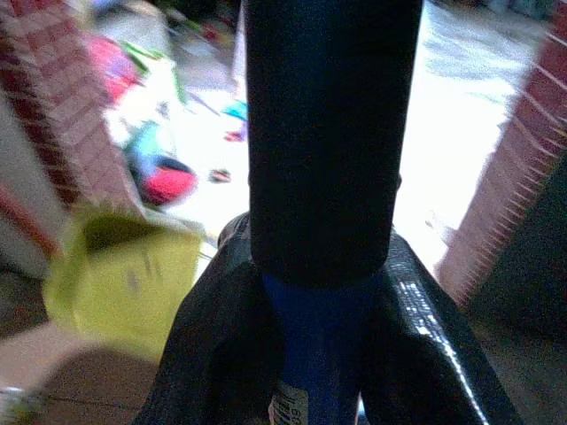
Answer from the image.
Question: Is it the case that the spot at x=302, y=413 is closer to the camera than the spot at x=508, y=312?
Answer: yes

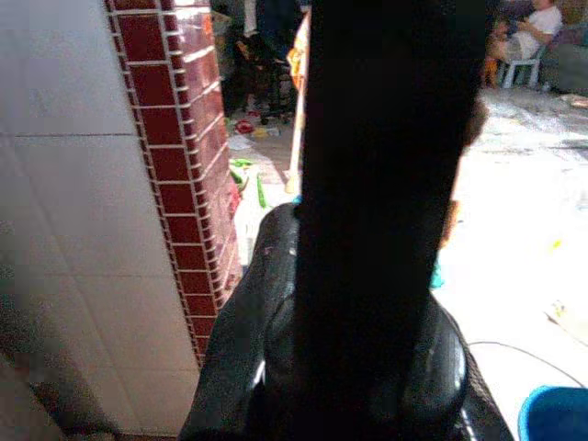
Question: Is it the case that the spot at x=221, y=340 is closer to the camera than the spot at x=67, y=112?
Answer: yes

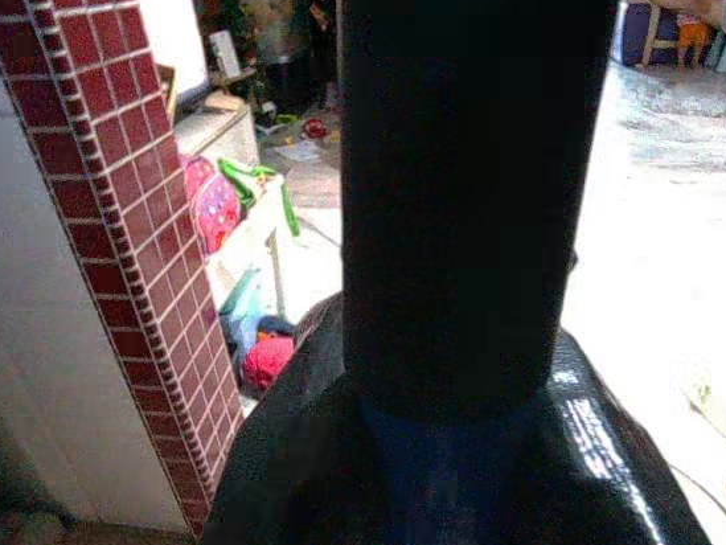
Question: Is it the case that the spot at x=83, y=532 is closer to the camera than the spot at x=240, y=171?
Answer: yes

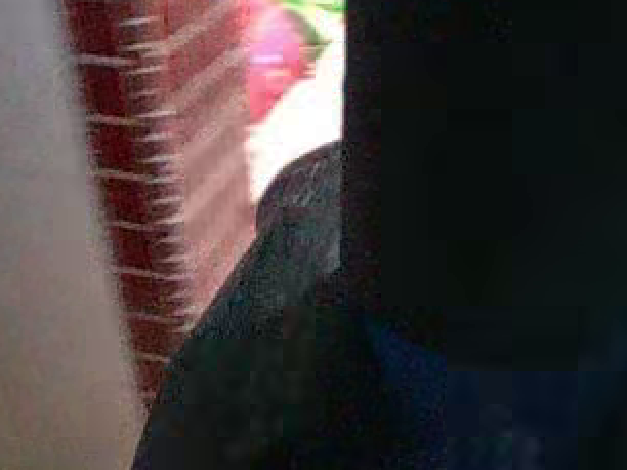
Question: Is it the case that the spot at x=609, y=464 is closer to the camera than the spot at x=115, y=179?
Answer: yes

